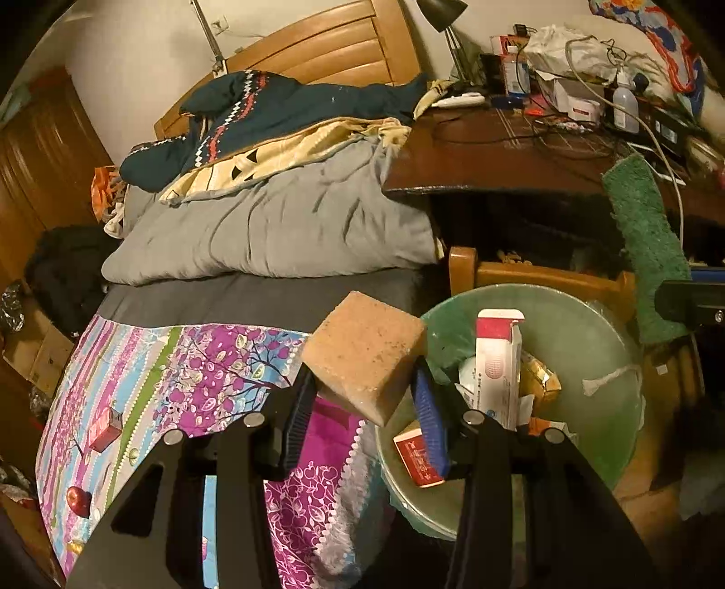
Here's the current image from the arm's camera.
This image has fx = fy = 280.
Input: Could you estimate how far the surface at (291, 350) is from the camera? Round it.
Output: 14 inches
Input: Please report the distance between the lens and the surface at (361, 268). Round it.
Output: 16 inches
Input: State how much farther from the camera the surface at (500, 191) is than the surface at (510, 413). Round it.
Output: 2 inches
Input: Tell me how far into the scene the surface at (593, 201) sits, measured from the camera. Round it.
Output: 10 inches
Input: What's the z-distance of the surface at (567, 114) from the camera? Round it.
Output: 16 inches
